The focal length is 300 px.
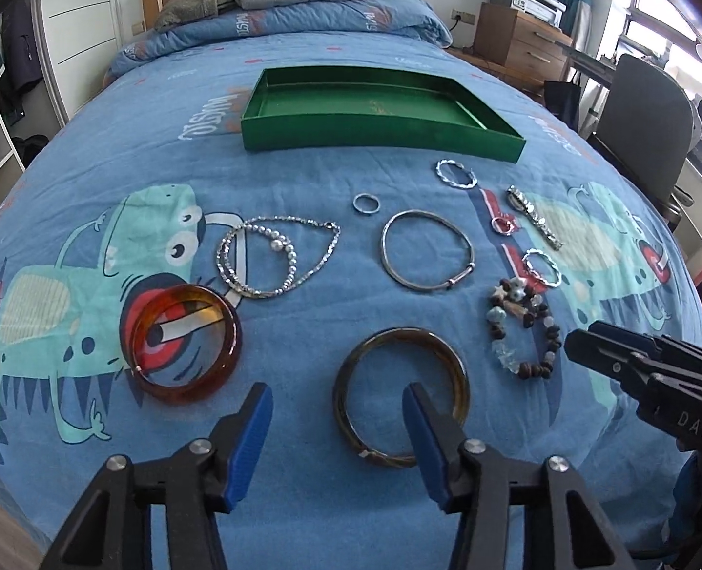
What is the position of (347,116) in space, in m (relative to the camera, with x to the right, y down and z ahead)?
(-0.001, -0.154, 0.243)

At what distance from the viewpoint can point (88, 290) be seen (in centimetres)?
17.0

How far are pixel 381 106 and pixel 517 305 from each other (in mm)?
299

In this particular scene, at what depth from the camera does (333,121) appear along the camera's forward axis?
0.24 meters

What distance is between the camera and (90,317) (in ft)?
0.52

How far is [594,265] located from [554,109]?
5.739 feet

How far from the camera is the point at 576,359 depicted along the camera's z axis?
13.0 cm

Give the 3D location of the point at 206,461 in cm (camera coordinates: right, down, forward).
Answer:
(-3.8, 4.7, 6.3)

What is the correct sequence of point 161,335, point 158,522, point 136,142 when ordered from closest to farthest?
point 158,522, point 161,335, point 136,142

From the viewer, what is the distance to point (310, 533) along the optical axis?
0.363 ft

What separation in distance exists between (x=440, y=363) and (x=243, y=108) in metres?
0.37

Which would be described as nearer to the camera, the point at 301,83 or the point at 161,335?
the point at 161,335

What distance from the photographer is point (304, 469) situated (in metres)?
0.13

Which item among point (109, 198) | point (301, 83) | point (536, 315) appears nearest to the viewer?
point (536, 315)

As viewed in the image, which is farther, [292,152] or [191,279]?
[292,152]

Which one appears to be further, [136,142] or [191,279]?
[136,142]

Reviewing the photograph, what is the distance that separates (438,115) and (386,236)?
9.92 inches

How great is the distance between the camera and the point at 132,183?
0.24 meters

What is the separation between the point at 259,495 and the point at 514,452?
14.9 cm

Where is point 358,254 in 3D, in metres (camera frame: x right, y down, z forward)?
(0.005, -0.021, 0.201)

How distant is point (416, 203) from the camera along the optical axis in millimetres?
228

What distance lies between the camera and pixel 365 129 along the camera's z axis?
0.26 metres

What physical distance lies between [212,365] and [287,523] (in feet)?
0.32
